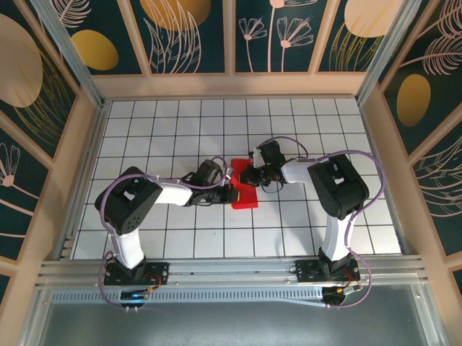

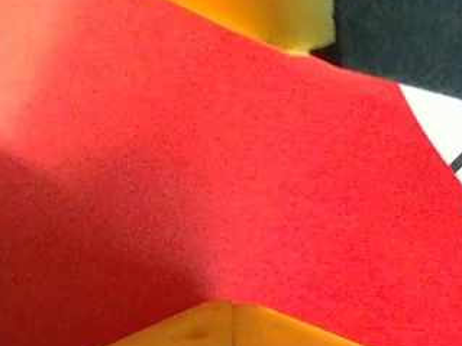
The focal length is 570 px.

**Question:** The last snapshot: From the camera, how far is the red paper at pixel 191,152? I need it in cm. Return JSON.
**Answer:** {"value_cm": 9.4}

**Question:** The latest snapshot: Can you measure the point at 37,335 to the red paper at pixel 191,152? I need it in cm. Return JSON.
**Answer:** {"value_cm": 3.5}

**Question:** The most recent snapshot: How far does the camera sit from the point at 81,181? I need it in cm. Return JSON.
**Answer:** {"value_cm": 8.1}

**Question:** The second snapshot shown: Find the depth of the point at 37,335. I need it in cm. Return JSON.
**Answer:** {"value_cm": 7.9}

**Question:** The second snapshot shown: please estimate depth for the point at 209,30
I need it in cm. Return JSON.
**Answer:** {"value_cm": 9.4}

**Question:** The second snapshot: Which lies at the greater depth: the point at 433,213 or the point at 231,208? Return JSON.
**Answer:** {"value": "point at 433,213"}

